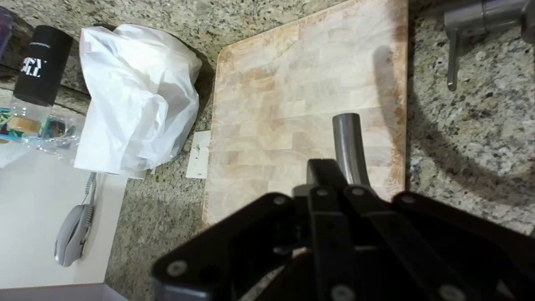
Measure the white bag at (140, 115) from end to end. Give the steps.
Actual span ≈ 30.7 cm
Edge pixels: (140, 26), (140, 170)
Apparent span = 170 − 26 = 144 px
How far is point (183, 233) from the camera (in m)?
0.680
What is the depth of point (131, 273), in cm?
77.7
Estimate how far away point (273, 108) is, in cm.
50.9
